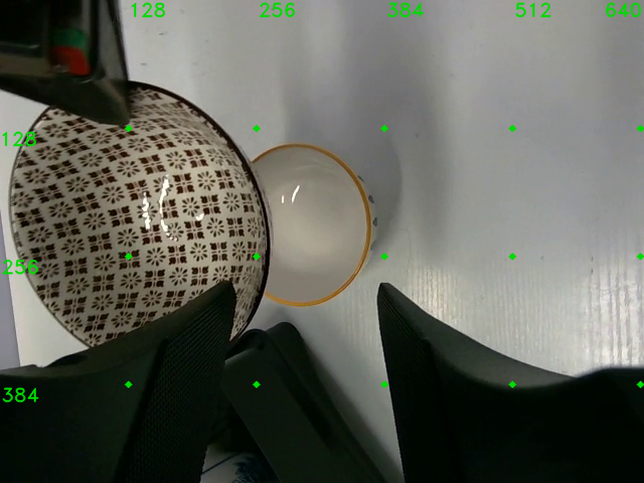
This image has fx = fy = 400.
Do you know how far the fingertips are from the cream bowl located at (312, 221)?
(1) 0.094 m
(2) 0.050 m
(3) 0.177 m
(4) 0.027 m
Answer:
(3) 0.177 m
